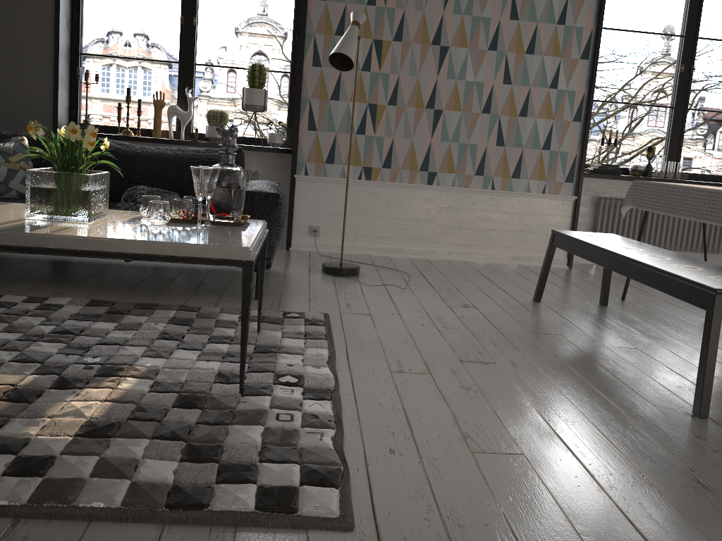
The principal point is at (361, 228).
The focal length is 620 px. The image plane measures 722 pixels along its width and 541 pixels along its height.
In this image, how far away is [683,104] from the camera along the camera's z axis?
5.27 meters

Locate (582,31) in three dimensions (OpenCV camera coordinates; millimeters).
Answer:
(1743, -1552, 4920)

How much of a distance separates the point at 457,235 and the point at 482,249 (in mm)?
244

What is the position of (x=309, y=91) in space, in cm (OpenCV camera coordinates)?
(-39, -105, 481)

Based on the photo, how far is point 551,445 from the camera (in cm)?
191

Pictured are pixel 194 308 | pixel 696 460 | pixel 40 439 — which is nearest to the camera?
pixel 40 439

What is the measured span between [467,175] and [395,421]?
10.8 feet

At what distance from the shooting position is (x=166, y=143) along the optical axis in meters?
4.78

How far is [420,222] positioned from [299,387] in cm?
303

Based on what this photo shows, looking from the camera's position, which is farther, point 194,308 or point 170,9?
point 170,9

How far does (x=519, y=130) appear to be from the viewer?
4986mm

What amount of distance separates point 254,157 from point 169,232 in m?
3.03

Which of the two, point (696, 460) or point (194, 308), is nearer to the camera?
point (696, 460)

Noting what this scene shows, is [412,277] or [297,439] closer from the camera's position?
[297,439]

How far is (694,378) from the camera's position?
2.63 meters

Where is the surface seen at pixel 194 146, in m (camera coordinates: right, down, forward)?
(-1.36, -0.66, 5.08)

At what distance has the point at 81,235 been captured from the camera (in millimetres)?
1950

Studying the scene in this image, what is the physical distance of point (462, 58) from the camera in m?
4.87

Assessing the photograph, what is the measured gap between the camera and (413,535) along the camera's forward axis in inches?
54.8

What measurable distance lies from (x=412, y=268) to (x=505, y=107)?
4.97ft

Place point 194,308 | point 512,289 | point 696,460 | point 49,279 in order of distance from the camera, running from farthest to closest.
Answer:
point 512,289
point 49,279
point 194,308
point 696,460

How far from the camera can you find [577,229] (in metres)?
5.10

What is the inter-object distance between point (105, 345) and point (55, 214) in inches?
22.0
